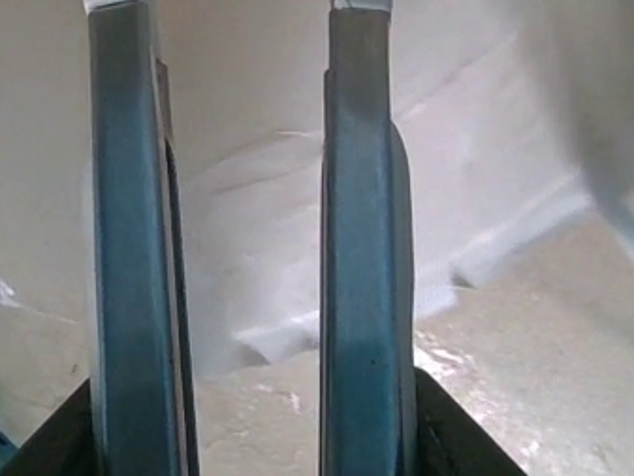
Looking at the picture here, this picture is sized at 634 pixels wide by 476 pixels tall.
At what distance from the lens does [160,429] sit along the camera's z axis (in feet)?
0.253

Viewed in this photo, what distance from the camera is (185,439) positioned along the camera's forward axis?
7.8 cm

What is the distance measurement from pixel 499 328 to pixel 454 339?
0.016 metres

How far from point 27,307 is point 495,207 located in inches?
8.91

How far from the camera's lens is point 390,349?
0.080 m

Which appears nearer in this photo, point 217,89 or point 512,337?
point 512,337

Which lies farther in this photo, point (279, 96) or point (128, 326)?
point (279, 96)

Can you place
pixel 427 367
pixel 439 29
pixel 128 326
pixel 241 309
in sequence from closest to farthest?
pixel 128 326 → pixel 439 29 → pixel 427 367 → pixel 241 309

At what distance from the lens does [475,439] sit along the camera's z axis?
0.076 m

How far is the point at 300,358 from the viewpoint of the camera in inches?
11.28

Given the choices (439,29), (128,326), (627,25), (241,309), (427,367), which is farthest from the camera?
(241,309)

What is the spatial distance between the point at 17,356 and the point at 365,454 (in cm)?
31.8

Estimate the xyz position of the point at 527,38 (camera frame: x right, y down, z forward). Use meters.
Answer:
(0.066, -0.063, 0.232)

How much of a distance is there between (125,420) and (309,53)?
0.677 feet

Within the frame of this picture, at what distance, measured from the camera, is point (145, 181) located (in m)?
0.080

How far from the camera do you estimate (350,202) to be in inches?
3.24

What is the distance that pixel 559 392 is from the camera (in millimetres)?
247

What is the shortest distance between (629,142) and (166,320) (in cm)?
18.5

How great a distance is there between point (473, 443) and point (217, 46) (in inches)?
9.08

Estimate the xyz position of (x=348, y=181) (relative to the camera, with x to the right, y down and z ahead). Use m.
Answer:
(0.003, -0.006, 0.083)

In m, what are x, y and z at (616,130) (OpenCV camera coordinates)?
(0.089, -0.032, 0.226)

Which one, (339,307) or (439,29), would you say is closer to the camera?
(339,307)

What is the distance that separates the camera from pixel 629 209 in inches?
8.99
